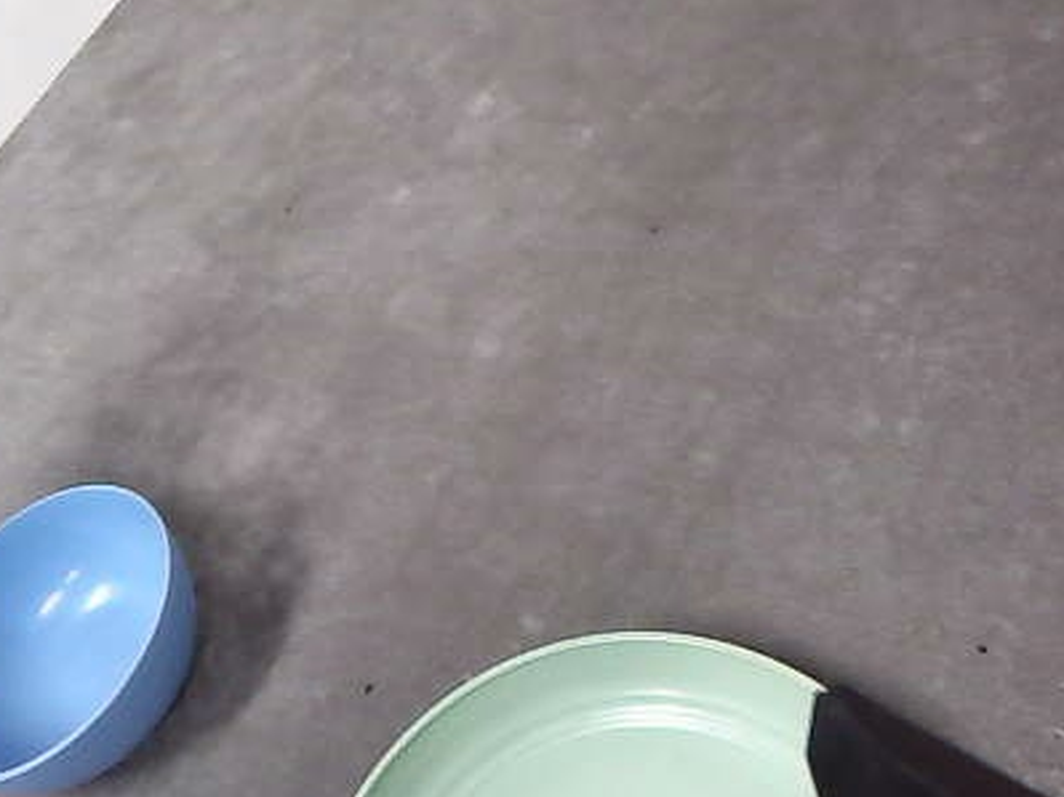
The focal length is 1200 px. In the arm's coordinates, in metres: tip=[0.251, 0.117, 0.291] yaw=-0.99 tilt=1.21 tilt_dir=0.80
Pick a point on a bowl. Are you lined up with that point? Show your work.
Bowl: at (49, 638)
Spot straight below the gripper: below the picture
Gap right in the picture: about -0.289 m
Gap up in the picture: about 0.251 m
Picture right, in the arm's axes = (cos(yaw), sin(yaw)) = (cos(-0.99), sin(-0.99)) = (0.549, -0.836)
Picture up, in the arm's axes = (-sin(yaw), cos(yaw)) = (0.836, 0.549)
Move = gap right * picture right + gap up * picture up = -0.289 * (0.549, -0.836) + 0.251 * (0.836, 0.549) = (0.051, 0.379) m
New position = tip + move = (0.251, 0.117) + (0.051, 0.379) = (0.302, 0.496) m
Length of the move = sqrt(0.051^2 + 0.379^2) = 0.382 m
Lined up (within 0.02 m)? 0.382 >= 0.02, so no
